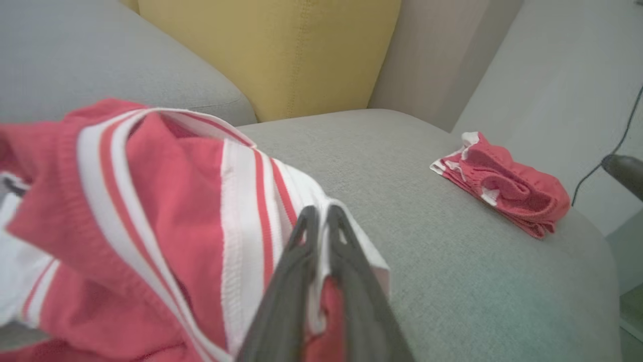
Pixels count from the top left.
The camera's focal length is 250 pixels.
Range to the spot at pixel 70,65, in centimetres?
38.7
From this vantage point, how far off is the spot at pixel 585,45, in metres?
0.519
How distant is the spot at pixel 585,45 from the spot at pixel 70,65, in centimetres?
104.4
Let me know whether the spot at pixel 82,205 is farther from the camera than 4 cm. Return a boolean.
True
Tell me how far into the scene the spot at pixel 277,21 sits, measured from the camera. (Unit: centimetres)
45.0
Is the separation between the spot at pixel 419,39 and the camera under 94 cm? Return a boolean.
True
